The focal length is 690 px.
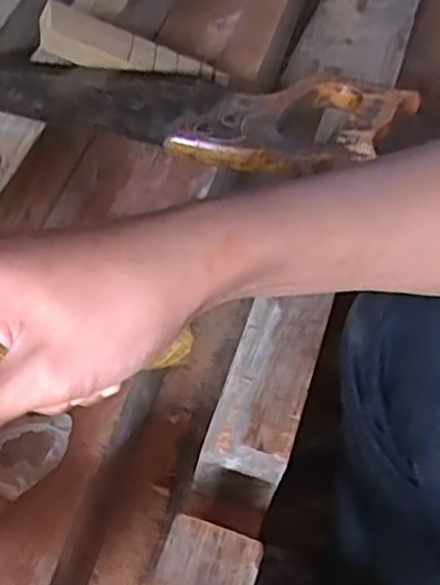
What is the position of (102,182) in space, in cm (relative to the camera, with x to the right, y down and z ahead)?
(-10.9, -9.8, 64.2)

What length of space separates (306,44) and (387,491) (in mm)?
570

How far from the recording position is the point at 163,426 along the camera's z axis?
1.662 ft

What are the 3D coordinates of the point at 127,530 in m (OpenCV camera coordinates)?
(-0.060, 0.157, 0.437)

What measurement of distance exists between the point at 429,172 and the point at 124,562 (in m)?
0.292

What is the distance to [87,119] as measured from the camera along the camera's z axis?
0.577 m

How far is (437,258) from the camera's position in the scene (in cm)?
33.7

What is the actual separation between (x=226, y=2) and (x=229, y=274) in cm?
79.2

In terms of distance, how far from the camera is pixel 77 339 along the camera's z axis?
25.1cm

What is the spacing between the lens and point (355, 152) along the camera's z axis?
563 millimetres

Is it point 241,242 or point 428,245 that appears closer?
point 241,242

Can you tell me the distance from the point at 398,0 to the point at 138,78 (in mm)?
312

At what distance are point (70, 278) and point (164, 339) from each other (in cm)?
4.4

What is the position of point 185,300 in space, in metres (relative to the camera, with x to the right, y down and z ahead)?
(-0.014, 0.004, 0.268)

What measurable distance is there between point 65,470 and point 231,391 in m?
0.117

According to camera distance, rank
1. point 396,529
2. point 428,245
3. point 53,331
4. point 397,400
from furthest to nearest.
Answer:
point 396,529 > point 397,400 > point 428,245 > point 53,331

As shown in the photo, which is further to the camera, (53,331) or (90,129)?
(90,129)

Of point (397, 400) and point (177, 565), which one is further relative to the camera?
point (397, 400)

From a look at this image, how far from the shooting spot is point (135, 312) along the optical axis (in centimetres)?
25.8

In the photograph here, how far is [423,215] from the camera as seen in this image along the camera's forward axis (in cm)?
32.8

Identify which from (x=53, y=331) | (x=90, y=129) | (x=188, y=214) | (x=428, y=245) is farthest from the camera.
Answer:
(x=90, y=129)

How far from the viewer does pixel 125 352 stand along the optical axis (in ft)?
0.853

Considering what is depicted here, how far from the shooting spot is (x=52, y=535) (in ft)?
1.280
